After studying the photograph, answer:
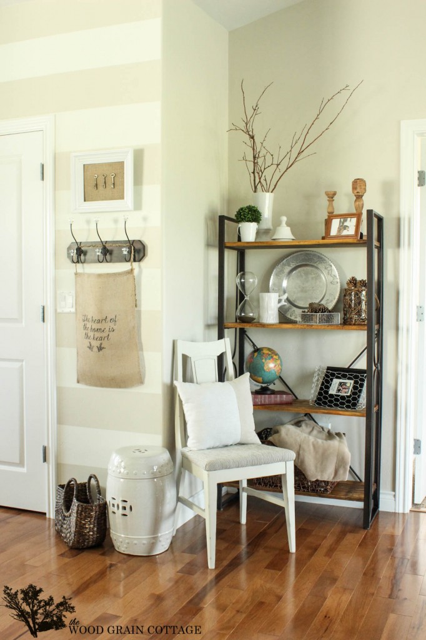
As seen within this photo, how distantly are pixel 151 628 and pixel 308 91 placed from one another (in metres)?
2.86

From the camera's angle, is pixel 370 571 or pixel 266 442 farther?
pixel 266 442

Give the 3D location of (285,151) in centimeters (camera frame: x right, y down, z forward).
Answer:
(42, -97, 371)

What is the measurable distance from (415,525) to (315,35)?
2712 millimetres

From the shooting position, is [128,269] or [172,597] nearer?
[172,597]

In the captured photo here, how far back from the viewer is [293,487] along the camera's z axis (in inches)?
115

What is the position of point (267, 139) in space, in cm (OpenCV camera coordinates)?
(32, -106, 374)

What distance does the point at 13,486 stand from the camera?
3.46m

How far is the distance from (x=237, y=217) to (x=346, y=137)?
755 millimetres

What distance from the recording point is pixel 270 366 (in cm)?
348

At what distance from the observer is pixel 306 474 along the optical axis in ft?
10.8

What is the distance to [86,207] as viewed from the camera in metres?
3.17

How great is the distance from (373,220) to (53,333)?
5.62 ft

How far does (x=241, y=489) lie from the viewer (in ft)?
10.9

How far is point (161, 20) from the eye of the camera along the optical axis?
9.91 feet

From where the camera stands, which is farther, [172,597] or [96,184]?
[96,184]

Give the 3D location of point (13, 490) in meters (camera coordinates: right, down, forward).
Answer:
(-1.08, 0.92, 3.46)

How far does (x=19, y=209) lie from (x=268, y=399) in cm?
168

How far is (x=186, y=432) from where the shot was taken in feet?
10.7

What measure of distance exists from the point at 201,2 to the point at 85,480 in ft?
8.46

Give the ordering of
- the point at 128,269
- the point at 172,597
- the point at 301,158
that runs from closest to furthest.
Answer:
1. the point at 172,597
2. the point at 128,269
3. the point at 301,158

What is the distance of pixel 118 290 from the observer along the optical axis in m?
3.11

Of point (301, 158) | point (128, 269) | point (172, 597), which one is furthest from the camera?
point (301, 158)
